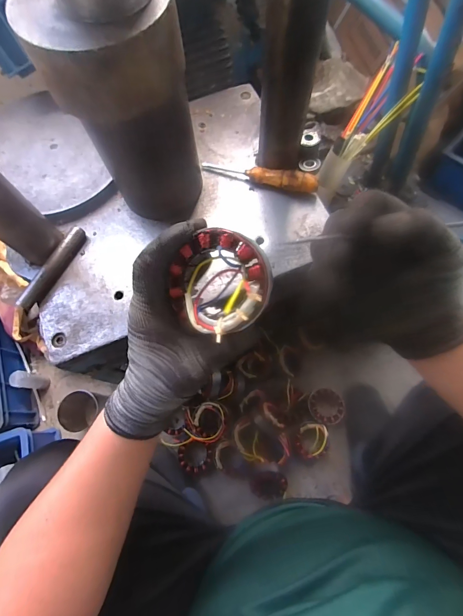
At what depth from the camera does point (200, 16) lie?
59.5cm

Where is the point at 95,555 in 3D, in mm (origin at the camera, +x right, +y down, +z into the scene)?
(-120, 217, 277)

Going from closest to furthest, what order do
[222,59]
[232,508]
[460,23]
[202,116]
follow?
[460,23], [202,116], [222,59], [232,508]

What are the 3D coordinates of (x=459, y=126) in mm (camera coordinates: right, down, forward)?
(694, -555, 963)

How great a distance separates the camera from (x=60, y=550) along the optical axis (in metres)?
0.261

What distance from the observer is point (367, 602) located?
0.257m

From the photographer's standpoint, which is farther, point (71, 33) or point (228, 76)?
point (228, 76)

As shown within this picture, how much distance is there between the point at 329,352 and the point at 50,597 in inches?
27.80

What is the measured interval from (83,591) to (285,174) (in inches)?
21.33

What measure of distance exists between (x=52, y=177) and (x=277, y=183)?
0.359 meters

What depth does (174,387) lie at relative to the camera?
25.8 centimetres

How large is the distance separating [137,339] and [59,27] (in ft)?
0.899

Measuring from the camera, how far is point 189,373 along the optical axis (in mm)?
252

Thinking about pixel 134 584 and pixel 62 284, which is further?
pixel 62 284

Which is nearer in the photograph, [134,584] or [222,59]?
[134,584]

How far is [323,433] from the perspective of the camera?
2.462ft

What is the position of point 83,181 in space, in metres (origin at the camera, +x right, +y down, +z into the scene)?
(-0.235, -0.201, 0.501)

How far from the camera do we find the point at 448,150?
0.912 metres

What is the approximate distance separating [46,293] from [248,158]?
38.2cm

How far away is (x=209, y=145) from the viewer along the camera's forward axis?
0.539 meters

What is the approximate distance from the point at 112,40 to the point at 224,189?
0.875 ft

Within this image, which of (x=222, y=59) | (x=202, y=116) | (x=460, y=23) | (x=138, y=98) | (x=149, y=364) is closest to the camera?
(x=149, y=364)

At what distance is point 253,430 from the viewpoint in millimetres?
736
